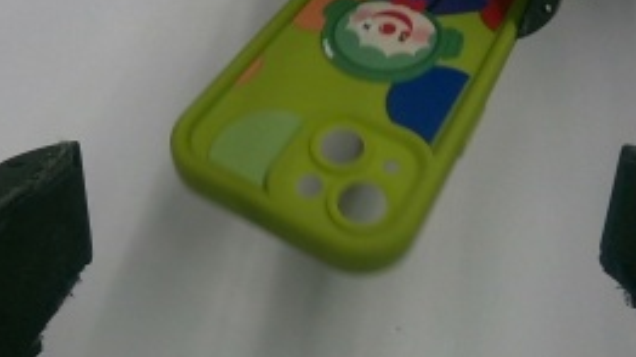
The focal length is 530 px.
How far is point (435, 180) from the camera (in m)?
0.144
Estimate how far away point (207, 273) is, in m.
0.210
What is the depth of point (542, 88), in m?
0.259
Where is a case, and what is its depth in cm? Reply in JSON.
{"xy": [355, 78], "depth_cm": 16.9}
